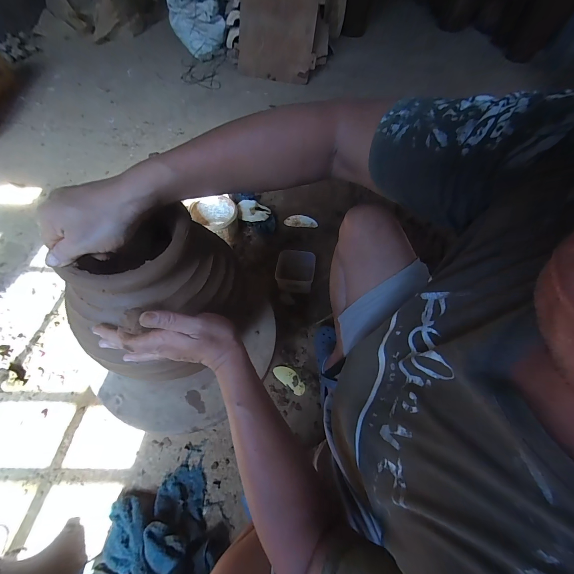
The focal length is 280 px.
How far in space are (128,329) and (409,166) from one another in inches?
13.94

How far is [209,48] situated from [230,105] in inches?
30.63

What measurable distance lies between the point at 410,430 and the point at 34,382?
103.1 centimetres

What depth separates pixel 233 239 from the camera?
105.0 cm

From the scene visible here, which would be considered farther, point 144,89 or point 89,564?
point 144,89

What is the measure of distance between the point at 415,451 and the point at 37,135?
79.61 inches

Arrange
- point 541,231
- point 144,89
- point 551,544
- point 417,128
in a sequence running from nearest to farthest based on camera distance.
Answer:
1. point 551,544
2. point 541,231
3. point 417,128
4. point 144,89

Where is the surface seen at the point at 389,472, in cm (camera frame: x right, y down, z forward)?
(8.7, 15.7, 23.6)

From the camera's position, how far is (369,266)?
0.59 m

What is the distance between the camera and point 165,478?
2.297 feet

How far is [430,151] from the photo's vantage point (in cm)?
25.2

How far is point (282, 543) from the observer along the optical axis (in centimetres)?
27.3

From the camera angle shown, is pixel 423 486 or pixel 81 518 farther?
pixel 81 518

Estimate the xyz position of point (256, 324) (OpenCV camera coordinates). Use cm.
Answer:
(-7.0, 8.5, 63.8)

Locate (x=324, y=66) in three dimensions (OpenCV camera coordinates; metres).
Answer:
(0.257, -1.516, 1.915)

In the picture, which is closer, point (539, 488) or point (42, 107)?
point (539, 488)

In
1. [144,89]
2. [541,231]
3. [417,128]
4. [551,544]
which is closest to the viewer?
[551,544]

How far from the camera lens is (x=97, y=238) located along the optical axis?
11.56 inches

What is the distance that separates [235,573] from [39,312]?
983mm

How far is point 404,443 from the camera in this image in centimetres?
23.0

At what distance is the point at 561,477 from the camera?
0.465ft

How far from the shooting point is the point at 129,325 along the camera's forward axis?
1.080 feet

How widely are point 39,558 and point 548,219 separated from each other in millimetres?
1058
